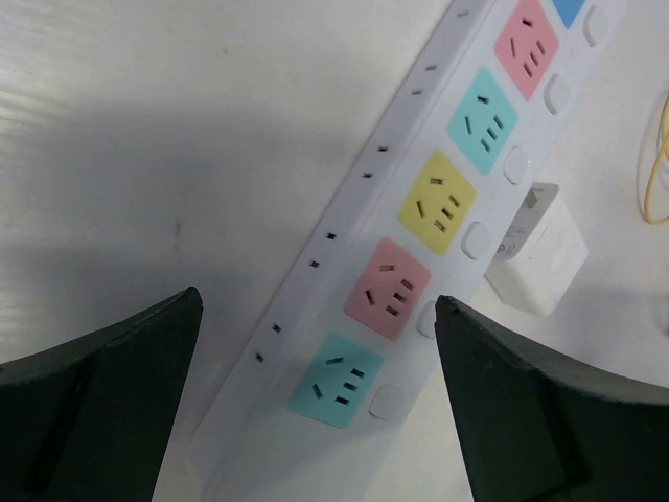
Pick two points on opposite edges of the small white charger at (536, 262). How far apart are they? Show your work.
Actual size ≈ 6.2 cm
Edges: (514, 306), (566, 207)
Apparent size = √((566 − 514)² + (306 − 207)²) = 112 px
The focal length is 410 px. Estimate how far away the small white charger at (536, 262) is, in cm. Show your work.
Depth = focal length × actual size ÷ apparent size = 410 × 6.2 ÷ 112 = 22.7 cm
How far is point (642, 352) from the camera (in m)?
0.392
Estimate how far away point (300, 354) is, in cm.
15.1
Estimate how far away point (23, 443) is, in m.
0.067
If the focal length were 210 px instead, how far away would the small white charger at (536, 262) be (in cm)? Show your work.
Depth = focal length × actual size ÷ apparent size = 210 × 6.2 ÷ 112 = 11.6 cm
